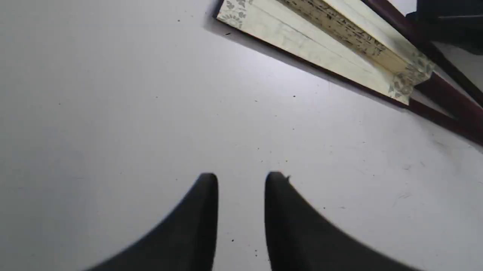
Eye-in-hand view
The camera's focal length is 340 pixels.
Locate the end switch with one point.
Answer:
not in frame
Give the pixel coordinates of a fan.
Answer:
<321, 34>
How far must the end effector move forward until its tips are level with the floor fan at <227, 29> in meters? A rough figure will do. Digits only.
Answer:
no floor fan visible
